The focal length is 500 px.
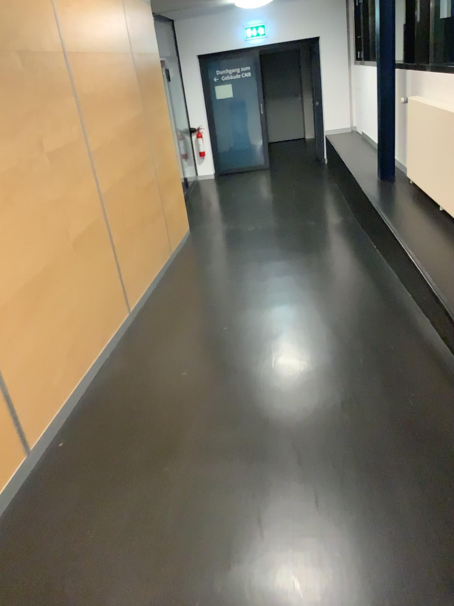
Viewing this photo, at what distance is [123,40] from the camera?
4.23 meters

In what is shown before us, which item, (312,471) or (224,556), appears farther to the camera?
(312,471)

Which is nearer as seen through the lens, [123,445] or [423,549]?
[423,549]

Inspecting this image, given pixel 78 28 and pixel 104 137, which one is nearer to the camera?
pixel 78 28

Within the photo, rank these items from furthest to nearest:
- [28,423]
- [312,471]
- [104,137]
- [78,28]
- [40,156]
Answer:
[104,137], [78,28], [40,156], [28,423], [312,471]

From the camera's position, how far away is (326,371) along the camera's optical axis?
2.72 m

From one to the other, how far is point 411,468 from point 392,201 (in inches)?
129

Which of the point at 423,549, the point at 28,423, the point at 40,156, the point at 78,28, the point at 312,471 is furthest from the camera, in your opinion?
the point at 78,28

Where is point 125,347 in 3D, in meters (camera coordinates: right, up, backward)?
(-0.67, -0.34, -3.34)

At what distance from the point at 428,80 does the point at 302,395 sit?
128 inches

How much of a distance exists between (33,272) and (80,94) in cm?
139

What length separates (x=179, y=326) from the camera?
11.7 ft

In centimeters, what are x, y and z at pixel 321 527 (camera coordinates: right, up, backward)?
(33, -79, -172)

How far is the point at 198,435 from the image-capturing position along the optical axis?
2.34m

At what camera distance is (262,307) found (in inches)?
145

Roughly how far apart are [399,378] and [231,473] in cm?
104

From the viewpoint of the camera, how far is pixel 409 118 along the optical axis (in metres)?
4.54

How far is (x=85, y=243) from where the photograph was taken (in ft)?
10.1

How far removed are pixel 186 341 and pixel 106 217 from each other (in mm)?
1024

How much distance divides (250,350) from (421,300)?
43.7 inches

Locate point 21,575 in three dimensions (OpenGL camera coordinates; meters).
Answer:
(-0.69, -0.94, -1.69)

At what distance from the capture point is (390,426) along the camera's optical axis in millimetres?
2205

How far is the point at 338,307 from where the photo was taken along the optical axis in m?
3.51
